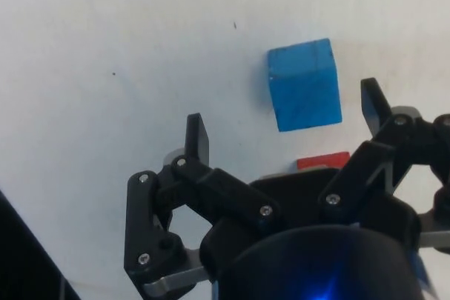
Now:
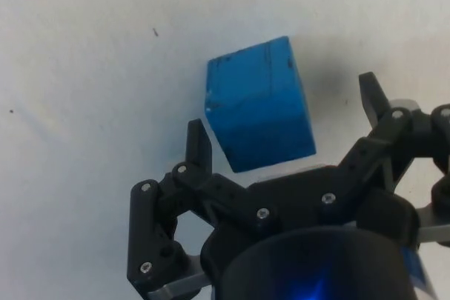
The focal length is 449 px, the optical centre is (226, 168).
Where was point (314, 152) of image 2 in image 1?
[340, 121]
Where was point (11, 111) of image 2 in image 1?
[113, 74]
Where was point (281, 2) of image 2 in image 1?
[327, 13]
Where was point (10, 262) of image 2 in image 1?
[71, 208]
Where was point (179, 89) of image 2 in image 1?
[242, 70]
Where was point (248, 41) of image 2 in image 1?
[300, 39]
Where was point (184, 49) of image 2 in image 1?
[253, 39]
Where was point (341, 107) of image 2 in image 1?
[360, 99]
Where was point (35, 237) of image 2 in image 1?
[99, 186]
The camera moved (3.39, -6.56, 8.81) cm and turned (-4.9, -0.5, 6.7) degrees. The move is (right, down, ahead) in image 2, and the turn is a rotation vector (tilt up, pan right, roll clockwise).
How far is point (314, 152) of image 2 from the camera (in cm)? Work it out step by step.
In image 1: (340, 121)
Lens distortion: small
With the camera's turn undone = (340, 121) rotated by (4.9, 0.5, -6.7) degrees = (337, 68)
Disparity in y = 68 − 152 = -84 px
Pixels from centre = 68 − 168 = -100 px
Depth = (focal length × move down − pixels from centre × move ahead) ÷ disparity = (449 × (-6.56) − (-100) × 8.81) ÷ (-84) = (-2945.44 − (-881)) ÷ (-84) = -2064.44 ÷ (-84) = 24.6 cm
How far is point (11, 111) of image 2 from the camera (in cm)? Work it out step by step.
In image 1: (113, 74)
Lens distortion: small
With the camera's turn undone = (113, 74) rotated by (4.9, 0.5, -6.7) degrees = (102, 47)
Disparity in x = 102 − 11 = 91 px
Pixels from centre = 102 − 226 = -124 px
Depth = (focal length × move right − pixels from centre × move ahead) ÷ disparity = (449 × 3.39 − (-124) × 8.81) ÷ 91 = (1522.11 − (-1092.44)) ÷ 91 = 2614.55 ÷ 91 = 28.7 cm
